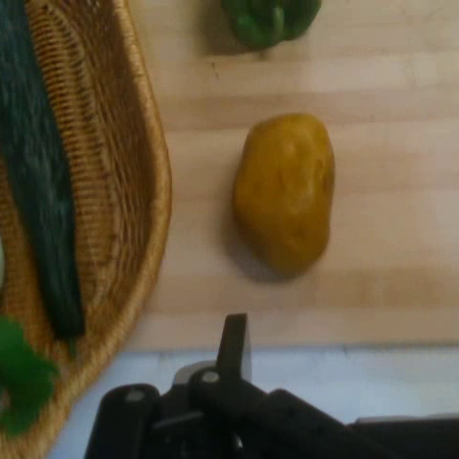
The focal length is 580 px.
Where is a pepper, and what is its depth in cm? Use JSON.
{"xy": [270, 20], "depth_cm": 36.8}
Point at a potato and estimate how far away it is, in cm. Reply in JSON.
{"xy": [285, 194], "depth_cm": 31.9}
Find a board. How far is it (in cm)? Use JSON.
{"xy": [440, 239], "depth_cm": 35.7}
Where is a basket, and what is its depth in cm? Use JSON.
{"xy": [148, 190], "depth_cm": 34.6}
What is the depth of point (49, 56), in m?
0.393
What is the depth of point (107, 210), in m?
0.368
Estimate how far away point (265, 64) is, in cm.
39.3
